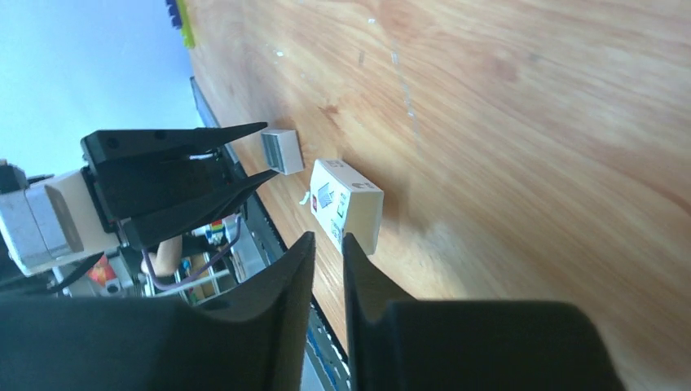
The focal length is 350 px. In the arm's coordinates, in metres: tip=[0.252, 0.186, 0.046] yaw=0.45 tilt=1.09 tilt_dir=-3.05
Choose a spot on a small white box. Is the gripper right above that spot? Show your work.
Small white box: pixel (346, 199)
Spot straight below the gripper: (370, 224)
Error right in the picture ≈ -0.006 m
Error up in the picture ≈ 0.012 m
Picture right, in the arm's axes = (cos(yaw), sin(yaw)) = (cos(0.45), sin(0.45)) = (0.900, 0.435)
Picture up, in the arm's axes = (-sin(yaw), cos(yaw)) = (-0.435, 0.900)
Move = error right * picture right + error up * picture up = -0.006 * (0.900, 0.435) + 0.012 * (-0.435, 0.900) = (-0.011, 0.008) m
Target = tip + move = (0.252, 0.186) + (-0.011, 0.008) = (0.241, 0.194) m
Length of the move = sqrt((-0.011)^2 + 0.008^2) = 0.014 m
Lined up (within 0.02 m)? 0.014 < 0.02, so yes
